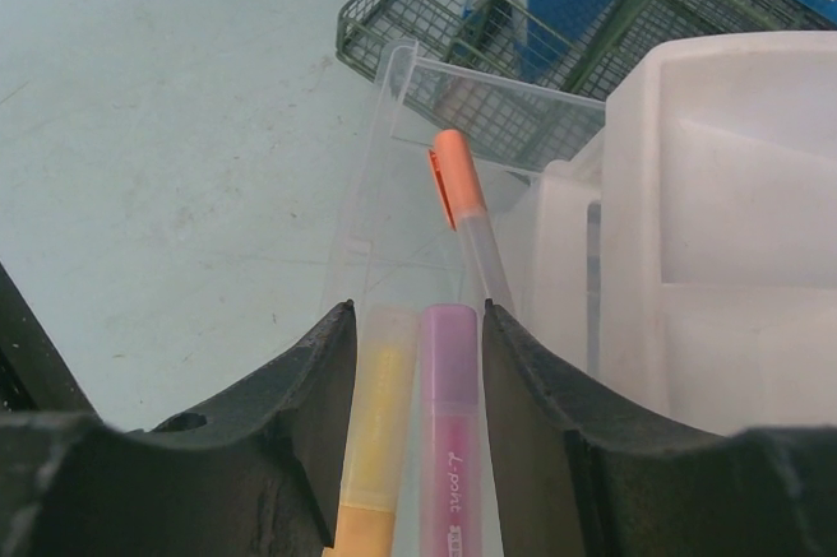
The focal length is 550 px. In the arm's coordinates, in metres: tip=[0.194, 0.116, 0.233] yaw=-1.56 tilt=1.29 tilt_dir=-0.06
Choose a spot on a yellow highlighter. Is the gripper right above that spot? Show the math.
Yellow highlighter: pixel (384, 418)
Going straight down, the gripper lands at: (376, 364)
Gap right in the image ≈ 0.004 m
Gap up in the image ≈ -0.020 m
Image right, in the arm's axes = (cos(yaw), sin(yaw)) = (cos(-1.56), sin(-1.56)) = (0.011, -1.000)
Image up, in the arm's axes = (-sin(yaw), cos(yaw)) = (1.000, 0.011)
Move = gap right × image right + gap up × image up = 0.004 × (0.011, -1.000) + (-0.020) × (1.000, 0.011) = (-0.020, -0.004) m
New position = tip + move = (0.194, 0.116) + (-0.020, -0.004) = (0.174, 0.112) m
Distance to move = √((-0.020)² + (-0.004)²) = 0.02040 m
Lined up (within 0.02 m)? 0.02040 ≥ 0.02, so no
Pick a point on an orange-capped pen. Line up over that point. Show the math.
Orange-capped pen: pixel (458, 186)
Going straight down, the gripper lands at: (376, 364)
Gap right in the image ≈ 0.034 m
Gap up in the image ≈ 0.079 m
Image right, in the arm's axes = (cos(yaw), sin(yaw)) = (cos(-1.56), sin(-1.56)) = (0.011, -1.000)
Image up, in the arm's axes = (-sin(yaw), cos(yaw)) = (1.000, 0.011)
Move = gap right × image right + gap up × image up = 0.034 × (0.011, -1.000) + 0.079 × (1.000, 0.011) = (0.079, -0.033) m
New position = tip + move = (0.194, 0.116) + (0.079, -0.033) = (0.273, 0.083) m
Distance to move = √(0.079² + (-0.033)²) = 0.086 m
Lined up before the move (within 0.02 m)? 0.086 ≥ 0.02, so no
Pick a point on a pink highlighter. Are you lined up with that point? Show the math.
Pink highlighter: pixel (449, 404)
Going straight down, the gripper lands at: (376, 364)
Gap right in the image ≈ 0.029 m
Gap up in the image ≈ -0.015 m
Image right, in the arm's axes = (cos(yaw), sin(yaw)) = (cos(-1.56), sin(-1.56)) = (0.011, -1.000)
Image up, in the arm's axes = (-sin(yaw), cos(yaw)) = (1.000, 0.011)
Move = gap right × image right + gap up × image up = 0.029 × (0.011, -1.000) + (-0.015) × (1.000, 0.011) = (-0.015, -0.029) m
New position = tip + move = (0.194, 0.116) + (-0.015, -0.029) = (0.179, 0.087) m
Distance to move = √((-0.015)² + (-0.029)²) = 0.033 m
Lined up (within 0.02 m)? 0.033 ≥ 0.02, so no
